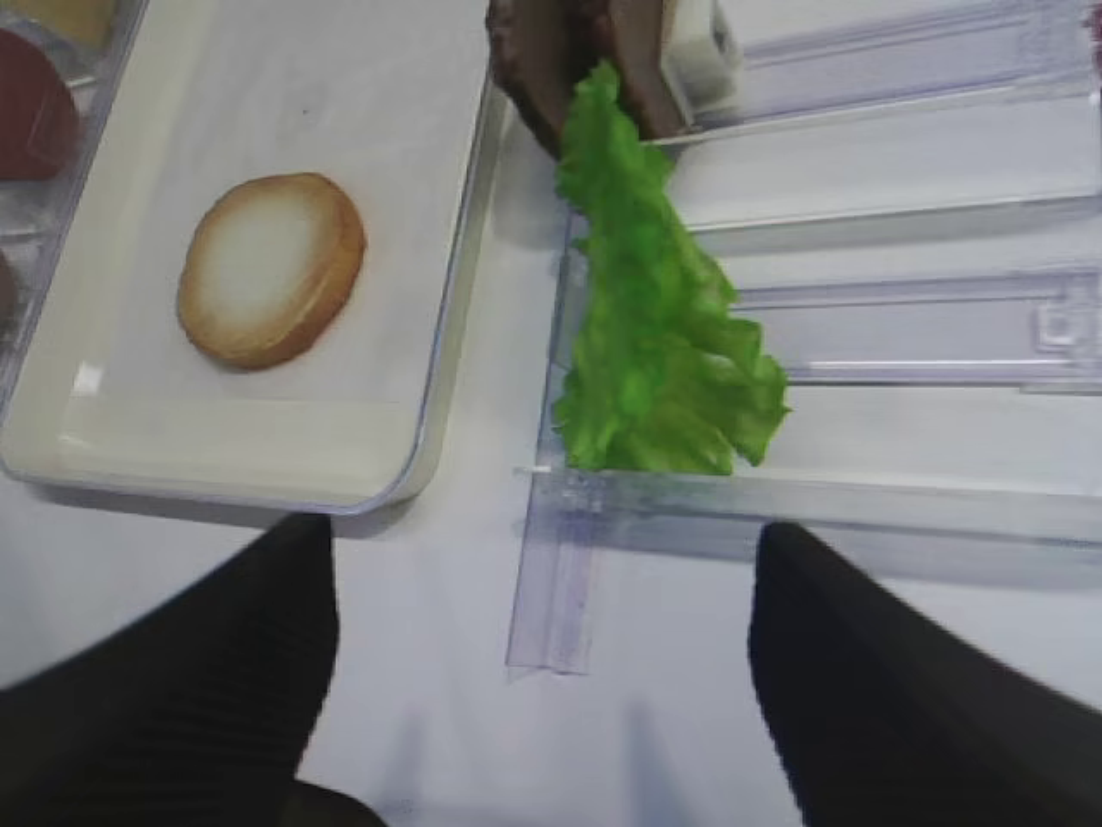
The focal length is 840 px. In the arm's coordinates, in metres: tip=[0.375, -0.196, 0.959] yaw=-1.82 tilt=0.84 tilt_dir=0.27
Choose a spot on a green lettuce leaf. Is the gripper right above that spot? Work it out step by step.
Green lettuce leaf: pixel (644, 379)
Spot straight below the gripper: (803, 623)
Error right in the image ~ -0.016 m
Error up in the image ~ 0.055 m
Image right, in the arm's axes = (cos(yaw), sin(yaw)) = (cos(-1.82), sin(-1.82)) = (-0.247, -0.969)
Image up, in the arm's axes = (-sin(yaw), cos(yaw)) = (0.969, -0.247)
Move = error right * image right + error up * image up = -0.016 * (-0.247, -0.969) + 0.055 * (0.969, -0.247) = (0.057, 0.002) m
Target = tip + move = (0.375, -0.196) + (0.057, 0.002) = (0.432, -0.194) m
Distance to move = sqrt(0.057**2 + 0.002**2) = 0.057 m
Lined up (within 0.02 m)? 0.057 >= 0.02, so no
